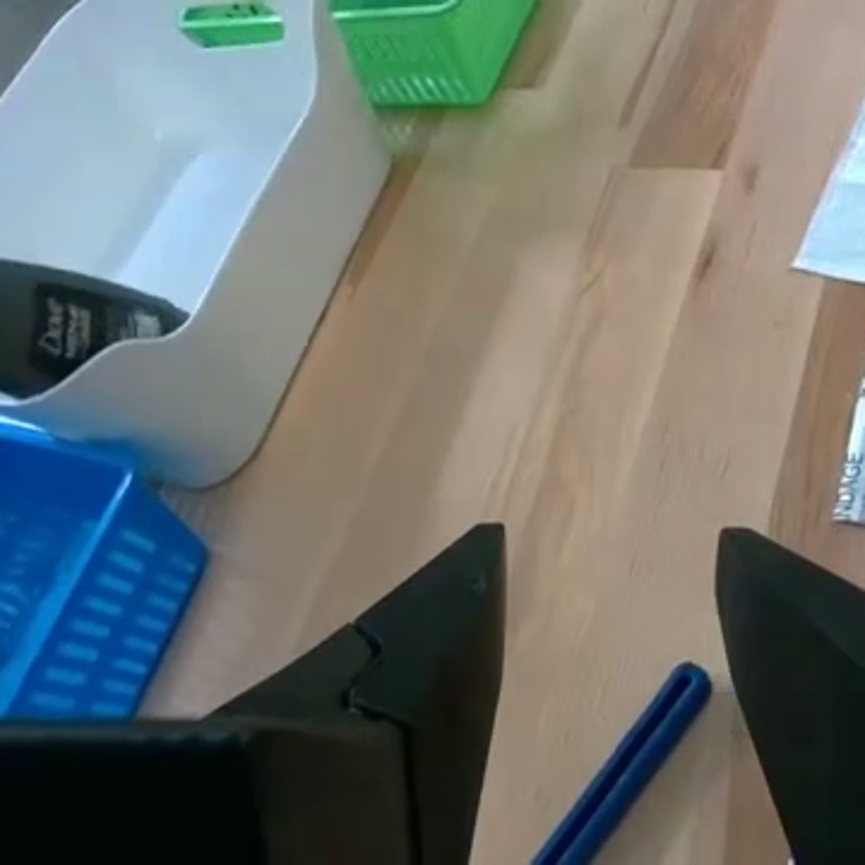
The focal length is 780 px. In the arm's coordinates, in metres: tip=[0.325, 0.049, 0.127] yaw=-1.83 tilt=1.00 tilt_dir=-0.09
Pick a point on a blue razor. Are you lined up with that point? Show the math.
Blue razor: pixel (616, 762)
Where the gripper would land, going straight down: (699, 770)
Error right in the image ≈ -0.021 m
Error up in the image ≈ 0.002 m
Image right, in the arm's axes = (cos(yaw), sin(yaw)) = (cos(-1.83), sin(-1.83)) = (-0.256, -0.967)
Image up, in the arm's axes = (-sin(yaw), cos(yaw)) = (0.967, -0.256)
Move = error right × image right + error up × image up = -0.021 × (-0.256, -0.967) + 0.002 × (0.967, -0.256) = (0.007, 0.020) m
New position = tip + move = (0.325, 0.049) + (0.007, 0.020) = (0.332, 0.069) m
Length of the move = √(0.007² + 0.020²) = 0.021 m
Lined up (within 0.02 m)? 0.021 ≥ 0.02, so no
